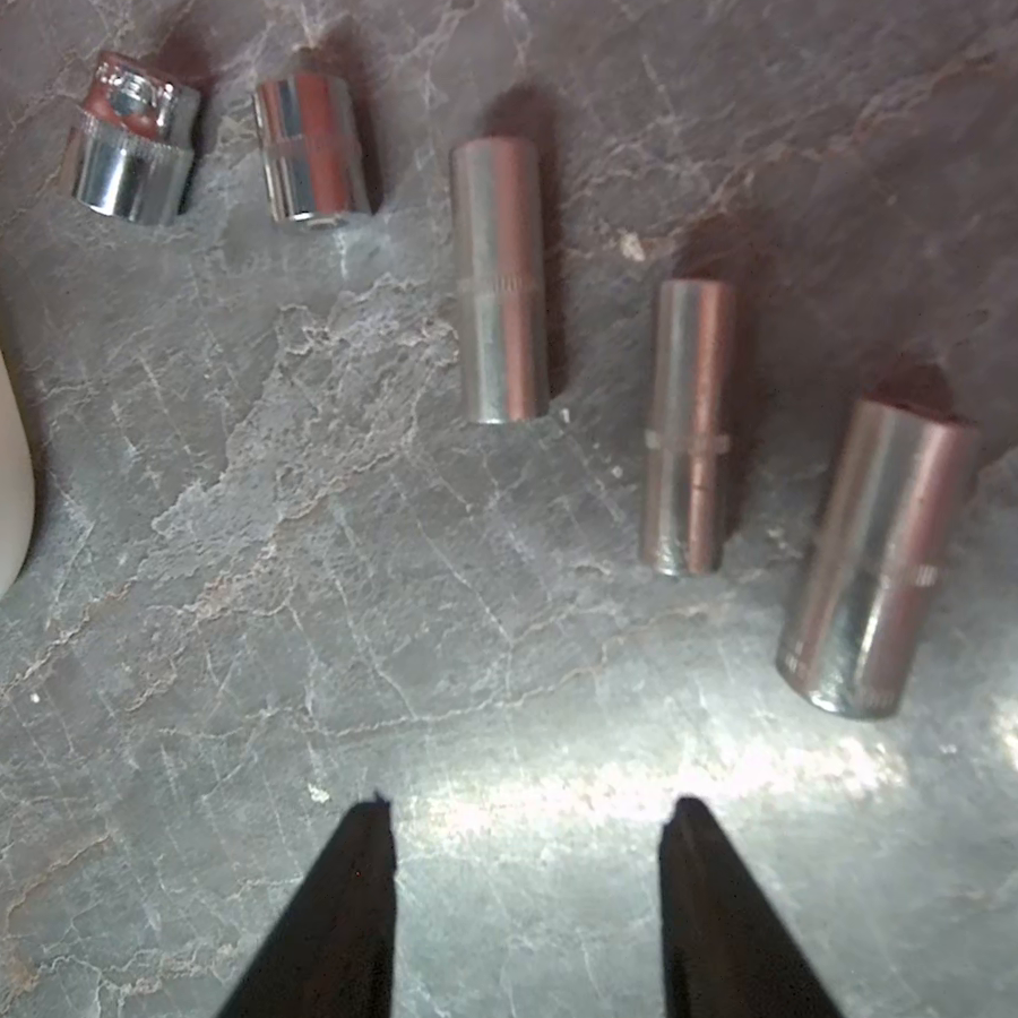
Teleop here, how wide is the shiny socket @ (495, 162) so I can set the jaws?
16 mm
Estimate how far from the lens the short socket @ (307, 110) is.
147 mm
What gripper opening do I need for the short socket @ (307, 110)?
19 mm
